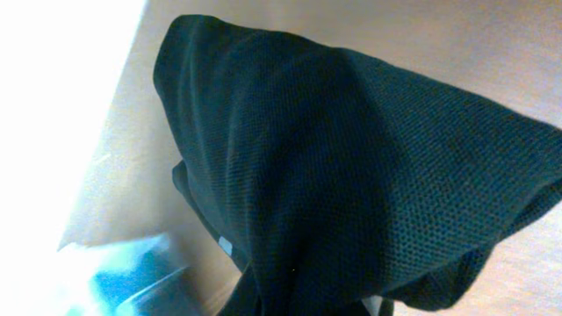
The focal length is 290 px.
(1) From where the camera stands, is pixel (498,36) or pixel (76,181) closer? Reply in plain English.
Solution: pixel (498,36)
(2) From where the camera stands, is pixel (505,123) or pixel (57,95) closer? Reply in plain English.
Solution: pixel (505,123)
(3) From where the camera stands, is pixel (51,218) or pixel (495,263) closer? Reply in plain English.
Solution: pixel (495,263)
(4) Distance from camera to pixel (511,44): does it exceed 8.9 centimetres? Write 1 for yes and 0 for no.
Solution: 1
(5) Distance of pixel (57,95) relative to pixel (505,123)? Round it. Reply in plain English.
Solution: 57 centimetres
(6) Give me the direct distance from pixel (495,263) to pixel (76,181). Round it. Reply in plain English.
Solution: 73 centimetres or so.
